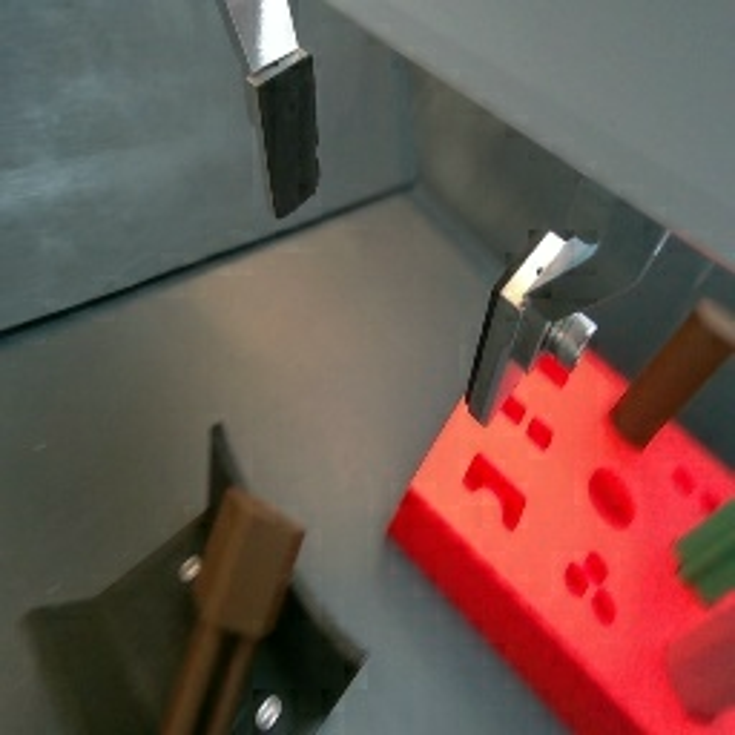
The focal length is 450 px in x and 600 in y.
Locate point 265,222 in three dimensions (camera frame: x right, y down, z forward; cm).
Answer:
(-9.4, -10.9, 45.0)

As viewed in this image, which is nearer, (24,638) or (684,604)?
(24,638)

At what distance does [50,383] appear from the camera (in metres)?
0.308

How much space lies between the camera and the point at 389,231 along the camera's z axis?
53.0cm

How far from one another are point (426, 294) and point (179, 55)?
290 mm

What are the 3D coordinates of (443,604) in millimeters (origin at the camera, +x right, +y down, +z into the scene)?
(58, 123, 308)

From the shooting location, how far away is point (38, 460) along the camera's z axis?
27.9 centimetres

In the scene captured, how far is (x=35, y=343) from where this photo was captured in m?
0.321

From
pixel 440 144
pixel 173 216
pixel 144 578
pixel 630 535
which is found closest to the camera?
pixel 144 578

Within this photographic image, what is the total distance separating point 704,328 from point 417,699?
272 mm

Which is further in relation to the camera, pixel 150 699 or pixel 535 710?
pixel 535 710

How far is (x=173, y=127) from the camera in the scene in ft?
1.278

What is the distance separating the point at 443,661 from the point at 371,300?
0.260 m

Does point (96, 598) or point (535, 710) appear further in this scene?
point (535, 710)

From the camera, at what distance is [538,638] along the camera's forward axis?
0.274m

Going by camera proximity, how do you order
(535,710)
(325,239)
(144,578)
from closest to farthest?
(144,578), (535,710), (325,239)

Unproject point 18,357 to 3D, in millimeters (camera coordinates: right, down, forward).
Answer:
(-239, -5, 311)

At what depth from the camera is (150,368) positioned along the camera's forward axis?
33.8cm

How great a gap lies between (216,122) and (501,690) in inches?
16.49

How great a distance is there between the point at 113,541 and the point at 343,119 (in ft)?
1.345

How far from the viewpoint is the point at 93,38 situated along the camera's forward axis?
13.74 inches

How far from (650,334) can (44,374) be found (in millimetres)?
560

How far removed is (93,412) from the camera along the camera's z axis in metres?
0.307
